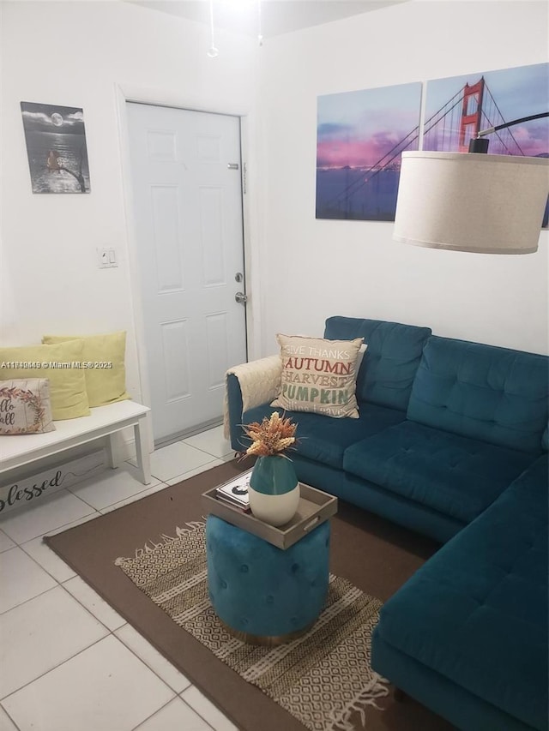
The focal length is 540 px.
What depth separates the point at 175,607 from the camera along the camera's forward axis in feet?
7.21

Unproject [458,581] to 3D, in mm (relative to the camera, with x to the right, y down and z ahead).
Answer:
(569, 668, 1665)

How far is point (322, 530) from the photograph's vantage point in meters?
2.02

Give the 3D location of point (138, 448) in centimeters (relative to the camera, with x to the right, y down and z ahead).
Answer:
(-79, 48, 312)

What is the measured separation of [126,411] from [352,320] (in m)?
1.46

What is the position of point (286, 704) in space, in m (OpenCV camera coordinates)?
(0.04, 1.13, 1.78)

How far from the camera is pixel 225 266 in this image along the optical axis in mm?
3930

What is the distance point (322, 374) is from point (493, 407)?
2.92 feet

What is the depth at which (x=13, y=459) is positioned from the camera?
2.50 metres

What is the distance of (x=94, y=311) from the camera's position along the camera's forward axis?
10.4 feet

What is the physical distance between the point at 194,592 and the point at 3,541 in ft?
3.49

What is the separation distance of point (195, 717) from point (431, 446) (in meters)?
1.52

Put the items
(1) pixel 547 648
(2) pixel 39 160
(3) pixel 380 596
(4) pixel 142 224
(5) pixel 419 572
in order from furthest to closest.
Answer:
(4) pixel 142 224
(2) pixel 39 160
(3) pixel 380 596
(5) pixel 419 572
(1) pixel 547 648

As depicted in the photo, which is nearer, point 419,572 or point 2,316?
point 419,572

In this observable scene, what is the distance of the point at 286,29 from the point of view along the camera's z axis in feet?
11.4

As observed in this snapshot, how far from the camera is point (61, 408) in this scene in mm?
2863

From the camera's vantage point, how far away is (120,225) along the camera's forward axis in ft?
10.5

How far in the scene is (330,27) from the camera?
3328 mm

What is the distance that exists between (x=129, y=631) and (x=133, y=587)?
0.23 metres

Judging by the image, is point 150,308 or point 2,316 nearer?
point 2,316

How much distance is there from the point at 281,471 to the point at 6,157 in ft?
6.87

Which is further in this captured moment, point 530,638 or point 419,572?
point 419,572

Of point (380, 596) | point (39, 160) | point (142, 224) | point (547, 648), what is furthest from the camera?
point (142, 224)
